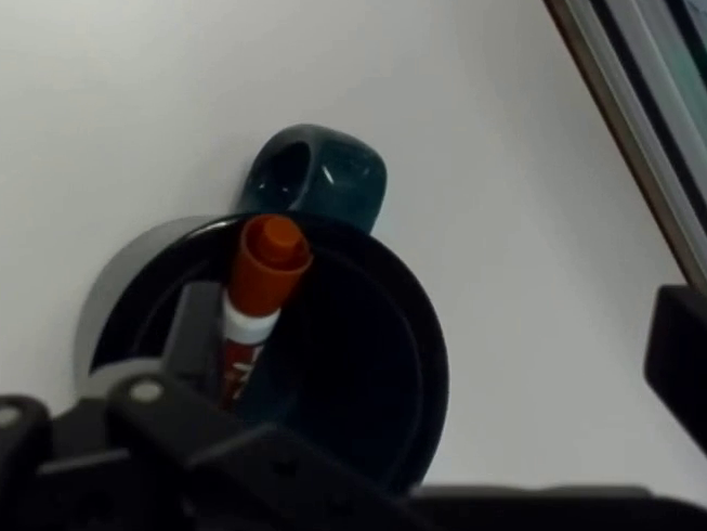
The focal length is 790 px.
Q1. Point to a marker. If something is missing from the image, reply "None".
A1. (x=265, y=272)

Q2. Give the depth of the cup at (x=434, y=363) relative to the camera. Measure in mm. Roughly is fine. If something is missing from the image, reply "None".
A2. The depth is 241 millimetres.

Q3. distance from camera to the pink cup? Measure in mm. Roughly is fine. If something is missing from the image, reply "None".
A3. None

